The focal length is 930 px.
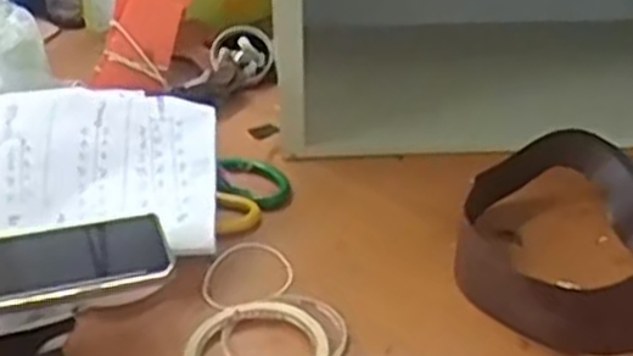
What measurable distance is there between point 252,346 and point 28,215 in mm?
200

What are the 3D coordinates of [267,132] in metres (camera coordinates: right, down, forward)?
(-0.046, -0.043, 0.870)

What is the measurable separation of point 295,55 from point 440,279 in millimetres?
237

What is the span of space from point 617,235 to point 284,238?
26.5 centimetres

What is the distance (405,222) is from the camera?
0.74 metres

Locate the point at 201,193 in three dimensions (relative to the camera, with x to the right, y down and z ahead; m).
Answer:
(-0.086, 0.011, 0.698)

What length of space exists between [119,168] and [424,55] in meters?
0.62

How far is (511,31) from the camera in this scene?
44.03 inches

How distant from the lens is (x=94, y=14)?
1.13 meters

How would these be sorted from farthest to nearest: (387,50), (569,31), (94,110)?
(387,50) → (569,31) → (94,110)

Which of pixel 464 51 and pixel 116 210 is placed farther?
pixel 464 51

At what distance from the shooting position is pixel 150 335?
2.099 ft

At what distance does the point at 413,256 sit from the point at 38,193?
28.6 cm

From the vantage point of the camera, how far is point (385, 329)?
64.1cm

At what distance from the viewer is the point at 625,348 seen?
1.989 ft

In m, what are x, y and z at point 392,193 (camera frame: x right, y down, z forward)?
(0.063, 0.012, 0.762)

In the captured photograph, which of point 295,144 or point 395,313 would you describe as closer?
point 395,313

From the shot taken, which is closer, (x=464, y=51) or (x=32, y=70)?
(x=32, y=70)

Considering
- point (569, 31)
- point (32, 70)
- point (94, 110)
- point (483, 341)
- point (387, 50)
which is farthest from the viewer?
point (387, 50)

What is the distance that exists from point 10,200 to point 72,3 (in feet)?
1.71

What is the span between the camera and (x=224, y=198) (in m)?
0.77

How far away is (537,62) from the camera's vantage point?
3.873ft

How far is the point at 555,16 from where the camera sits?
3.457 feet
